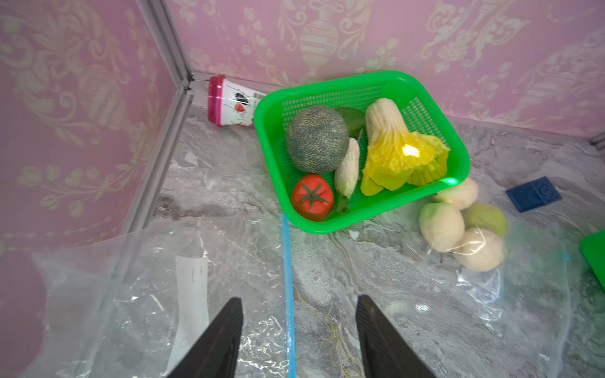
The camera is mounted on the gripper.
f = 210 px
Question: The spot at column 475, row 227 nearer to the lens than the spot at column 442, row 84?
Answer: yes

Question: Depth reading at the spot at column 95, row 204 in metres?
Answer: 0.342 metres

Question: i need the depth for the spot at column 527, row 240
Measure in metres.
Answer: 0.466 metres

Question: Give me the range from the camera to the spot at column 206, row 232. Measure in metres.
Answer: 0.381 metres

